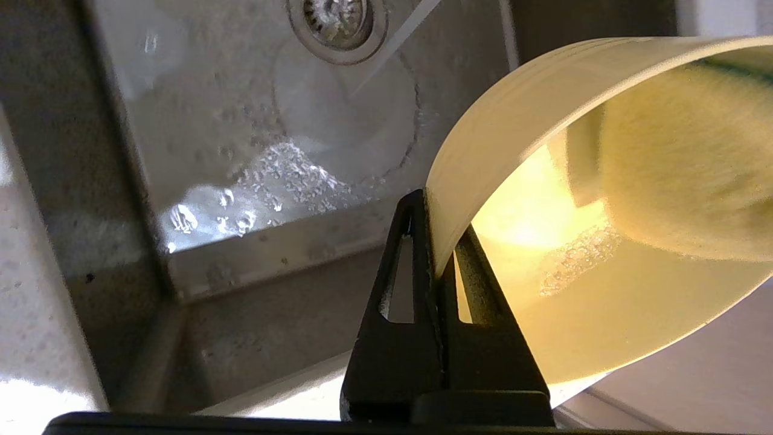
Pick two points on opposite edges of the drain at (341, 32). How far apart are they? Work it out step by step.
True span ≈ 10.7 cm
Edge pixels: (295, 32), (386, 32)
Span in the image = 386 - 295 = 91 px
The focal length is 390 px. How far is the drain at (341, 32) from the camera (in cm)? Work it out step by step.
Depth = focal length · true span / span in the image = 390 · 10.7 / 91 = 45.9 cm
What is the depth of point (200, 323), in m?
0.334
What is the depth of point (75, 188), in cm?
22.3
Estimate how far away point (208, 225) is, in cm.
38.8
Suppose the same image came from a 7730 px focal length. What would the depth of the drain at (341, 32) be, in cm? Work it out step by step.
Depth = focal length · true span / span in the image = 7730 · 10.7 / 91 = 908.9 cm
